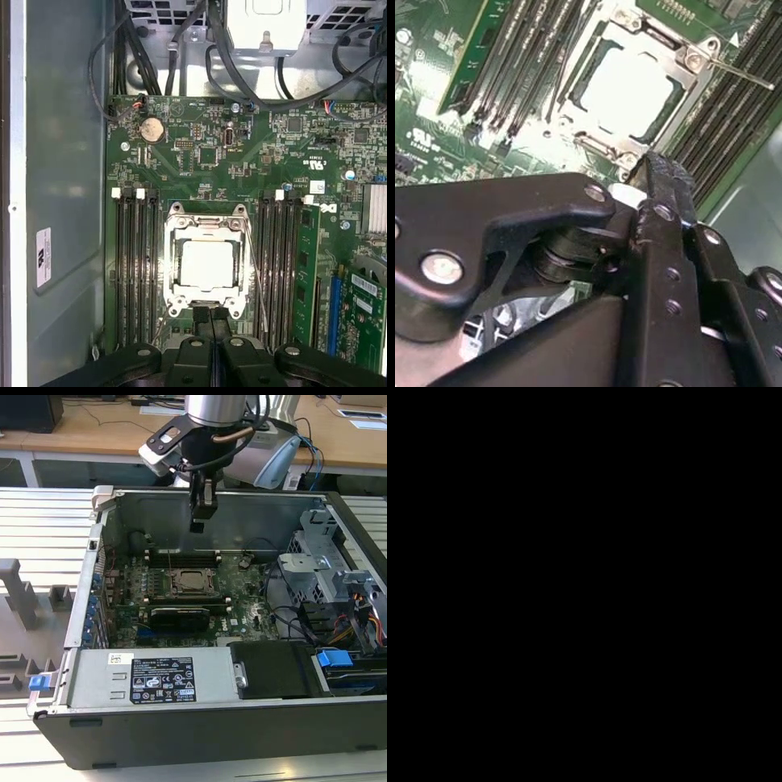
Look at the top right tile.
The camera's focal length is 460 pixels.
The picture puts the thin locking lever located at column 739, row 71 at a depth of 10 inches.
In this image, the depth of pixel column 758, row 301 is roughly 4 inches.
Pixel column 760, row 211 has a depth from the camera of 10 inches.
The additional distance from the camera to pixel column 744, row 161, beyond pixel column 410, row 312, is 9 inches.
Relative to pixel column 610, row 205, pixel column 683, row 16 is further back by 5 inches.
